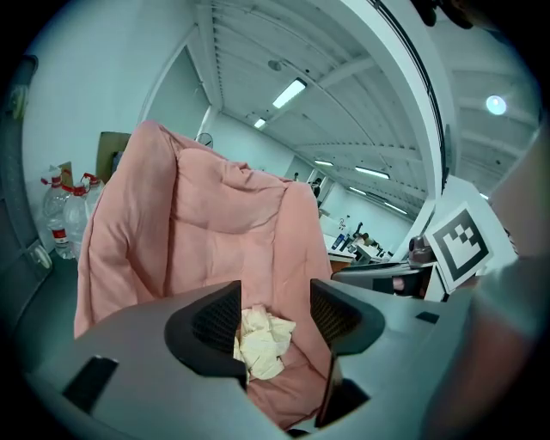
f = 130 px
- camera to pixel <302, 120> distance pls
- 10.5 feet.
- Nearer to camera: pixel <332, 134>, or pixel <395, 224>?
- Looks like pixel <332, 134>.
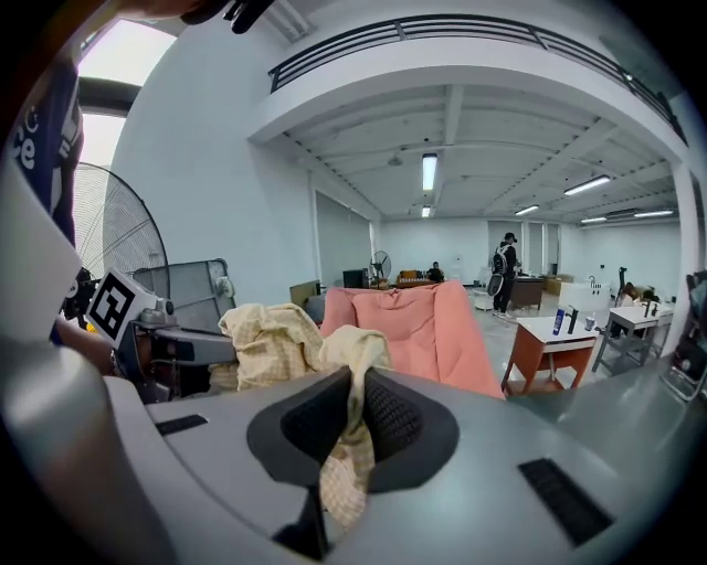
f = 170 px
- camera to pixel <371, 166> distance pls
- 8.8 feet.
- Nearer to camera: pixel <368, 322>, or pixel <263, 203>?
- Looks like pixel <368, 322>.
